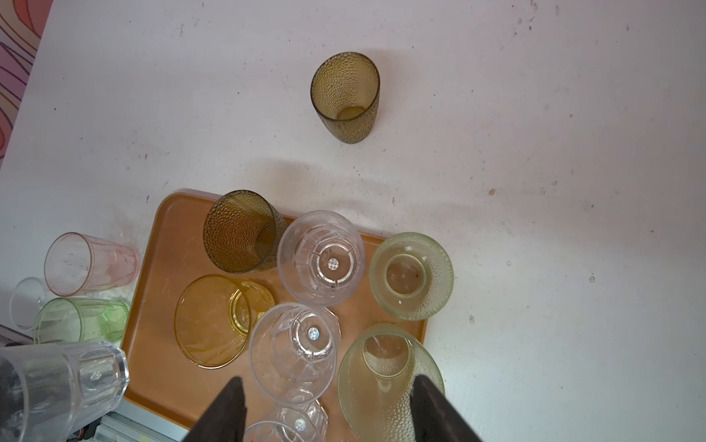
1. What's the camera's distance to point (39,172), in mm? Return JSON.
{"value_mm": 425}
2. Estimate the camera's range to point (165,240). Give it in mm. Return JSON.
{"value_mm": 373}
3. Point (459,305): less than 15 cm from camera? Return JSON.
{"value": false}
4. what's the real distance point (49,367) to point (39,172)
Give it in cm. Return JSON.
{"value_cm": 42}
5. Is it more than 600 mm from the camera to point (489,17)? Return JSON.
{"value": false}
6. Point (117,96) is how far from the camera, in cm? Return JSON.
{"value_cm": 43}
